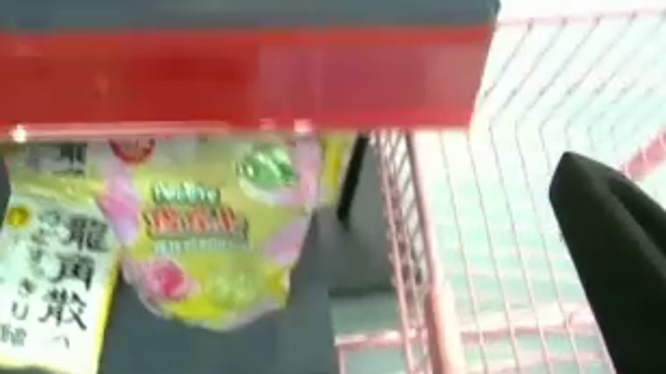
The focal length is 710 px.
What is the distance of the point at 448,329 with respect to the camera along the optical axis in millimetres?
430

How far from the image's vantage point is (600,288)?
0.392ft

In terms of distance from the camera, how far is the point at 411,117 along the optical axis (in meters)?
0.28

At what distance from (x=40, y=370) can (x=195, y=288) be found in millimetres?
153

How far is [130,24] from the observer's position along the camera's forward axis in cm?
23.6

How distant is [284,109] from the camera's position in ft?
0.87

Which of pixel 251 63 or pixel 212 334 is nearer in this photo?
pixel 251 63

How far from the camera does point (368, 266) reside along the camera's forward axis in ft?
4.11

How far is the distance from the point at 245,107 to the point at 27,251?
434mm

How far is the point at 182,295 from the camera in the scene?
59.7cm

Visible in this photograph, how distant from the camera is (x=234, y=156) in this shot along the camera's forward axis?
507 mm

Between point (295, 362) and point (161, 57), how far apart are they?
44.9 centimetres

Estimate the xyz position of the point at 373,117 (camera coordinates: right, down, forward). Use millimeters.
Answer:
(15, -26, 278)

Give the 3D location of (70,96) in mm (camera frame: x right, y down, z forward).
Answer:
(-93, -32, 241)

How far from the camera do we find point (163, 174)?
50.6cm

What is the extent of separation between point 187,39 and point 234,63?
0.063 feet

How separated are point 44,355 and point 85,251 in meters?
0.10

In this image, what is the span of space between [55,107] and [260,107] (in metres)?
0.07

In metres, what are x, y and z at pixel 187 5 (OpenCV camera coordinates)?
(-0.051, -0.064, 0.243)
